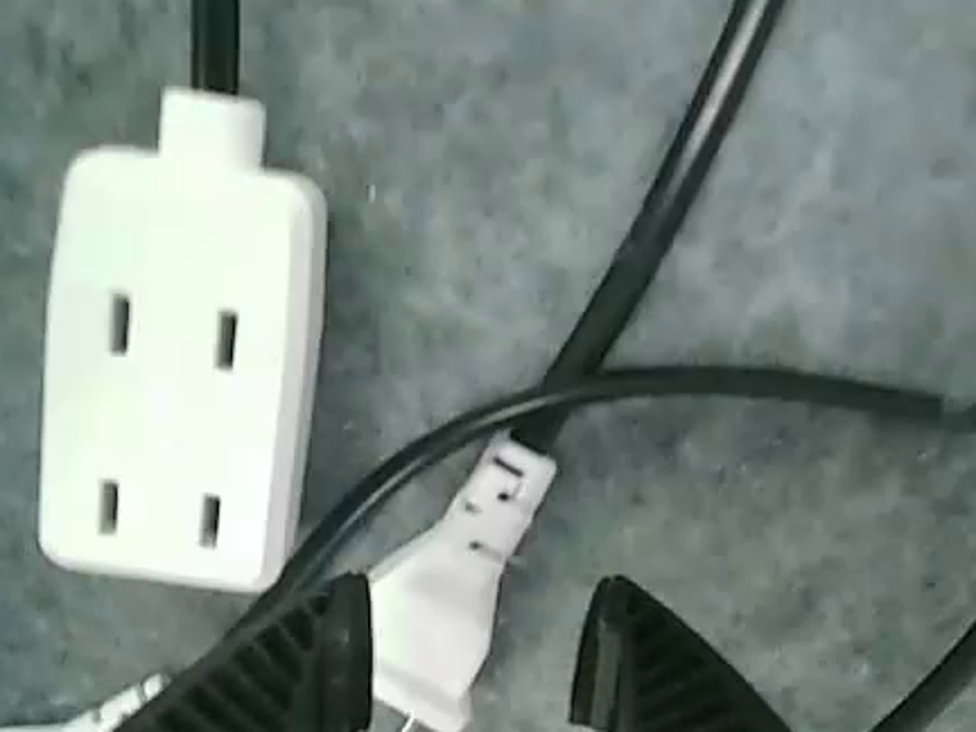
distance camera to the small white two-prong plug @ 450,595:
136 mm
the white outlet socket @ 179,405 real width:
31 mm
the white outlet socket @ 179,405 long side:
57 mm
